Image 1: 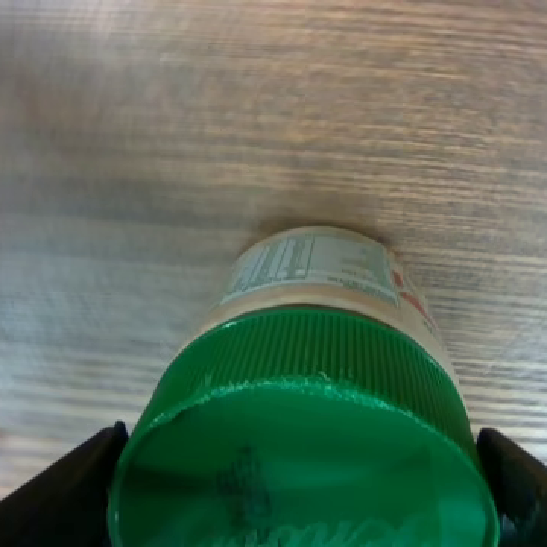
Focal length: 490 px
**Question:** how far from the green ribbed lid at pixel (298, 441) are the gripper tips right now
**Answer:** Looks like 2.5 cm.

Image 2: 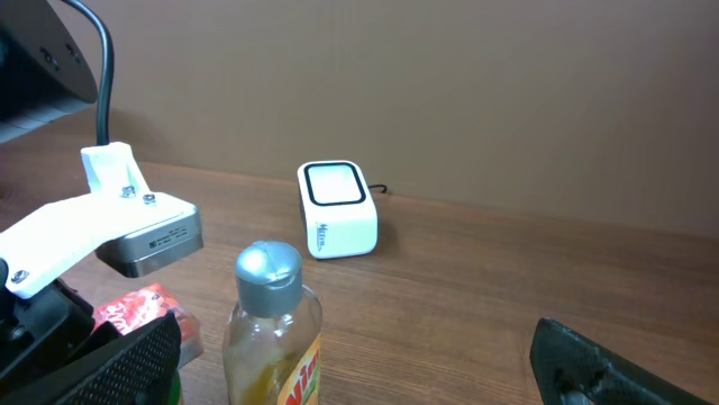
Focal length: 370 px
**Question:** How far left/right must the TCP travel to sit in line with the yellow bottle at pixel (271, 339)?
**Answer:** 4.1 cm left to line up with the yellow bottle at pixel (271, 339).

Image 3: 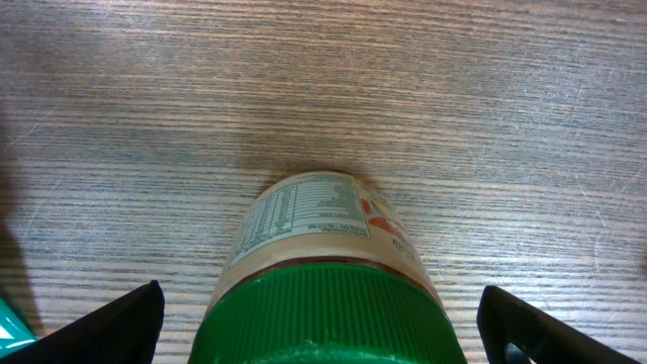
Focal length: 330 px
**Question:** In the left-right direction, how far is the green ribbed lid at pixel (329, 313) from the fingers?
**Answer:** Around 0.2 cm right.

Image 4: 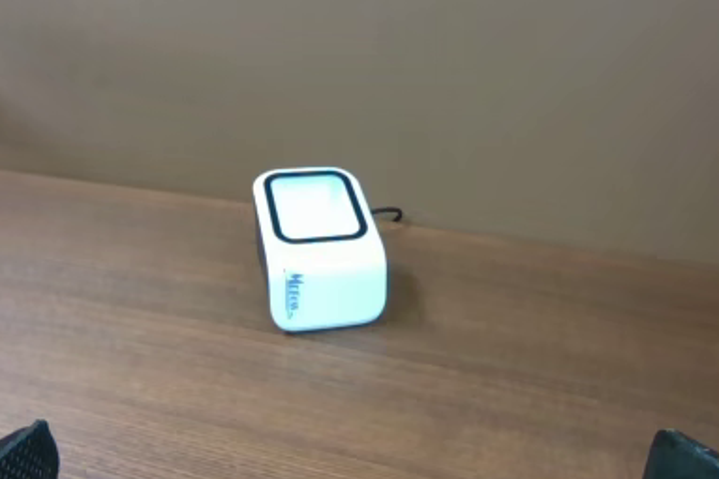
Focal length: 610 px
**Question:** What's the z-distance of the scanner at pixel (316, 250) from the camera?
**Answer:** 44.6 cm, roughly.

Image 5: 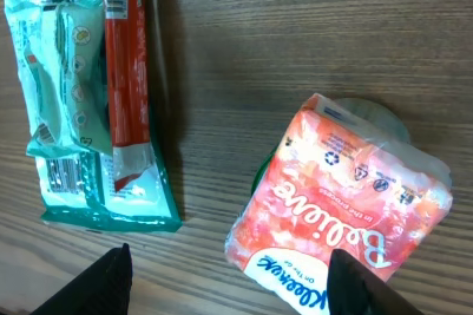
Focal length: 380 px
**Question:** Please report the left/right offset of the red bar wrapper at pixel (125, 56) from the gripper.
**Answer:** 6.8 cm left, approximately.

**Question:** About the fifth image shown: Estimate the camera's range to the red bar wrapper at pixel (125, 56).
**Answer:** Close to 24.6 cm.

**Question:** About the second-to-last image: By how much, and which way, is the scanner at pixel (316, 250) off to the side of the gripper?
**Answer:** 2.7 cm left.

